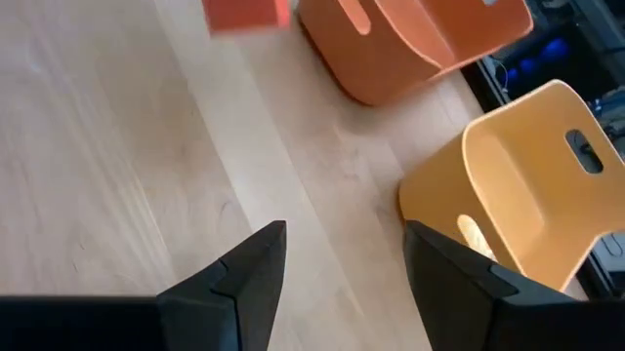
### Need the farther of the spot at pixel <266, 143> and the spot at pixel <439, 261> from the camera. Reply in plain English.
The spot at pixel <266, 143> lies farther out.

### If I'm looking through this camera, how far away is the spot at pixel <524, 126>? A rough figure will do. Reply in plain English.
31 cm.

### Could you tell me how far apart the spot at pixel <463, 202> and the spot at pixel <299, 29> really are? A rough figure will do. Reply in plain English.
approx 19 cm

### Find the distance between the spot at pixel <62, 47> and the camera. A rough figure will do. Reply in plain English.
Around 18 cm.

